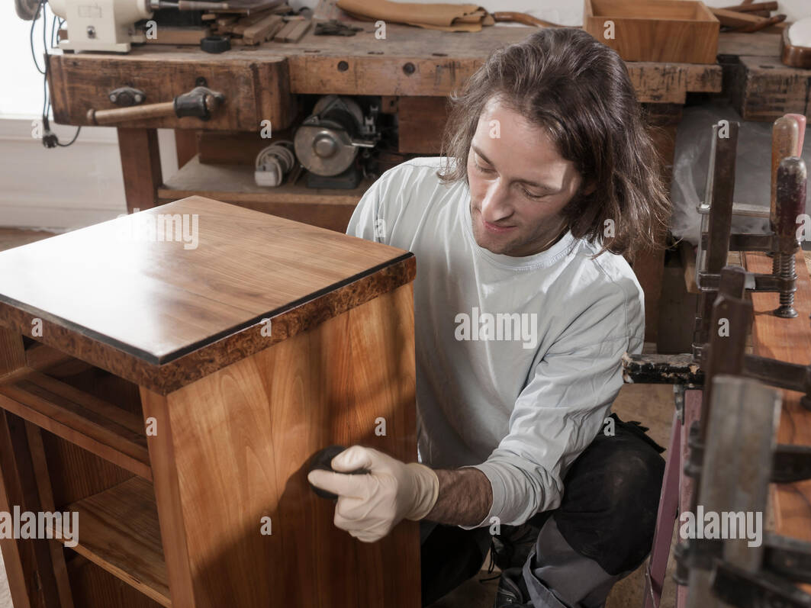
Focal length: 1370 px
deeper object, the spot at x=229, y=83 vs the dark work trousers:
the spot at x=229, y=83
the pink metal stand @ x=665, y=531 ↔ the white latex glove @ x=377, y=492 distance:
0.51m
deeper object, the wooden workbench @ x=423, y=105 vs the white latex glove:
the wooden workbench
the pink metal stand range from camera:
2.25m
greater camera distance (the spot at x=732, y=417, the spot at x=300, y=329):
the spot at x=300, y=329
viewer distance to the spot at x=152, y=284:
2.03m
